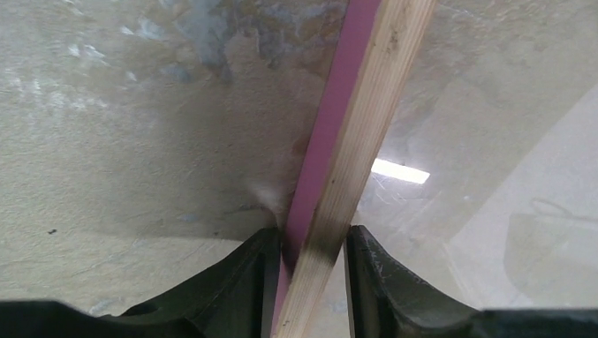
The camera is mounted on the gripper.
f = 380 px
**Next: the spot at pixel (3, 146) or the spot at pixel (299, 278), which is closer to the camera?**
The spot at pixel (3, 146)

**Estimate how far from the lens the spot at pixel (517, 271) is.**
21.4cm

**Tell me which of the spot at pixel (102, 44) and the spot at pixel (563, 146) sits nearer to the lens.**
The spot at pixel (102, 44)

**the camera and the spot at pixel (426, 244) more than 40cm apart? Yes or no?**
No

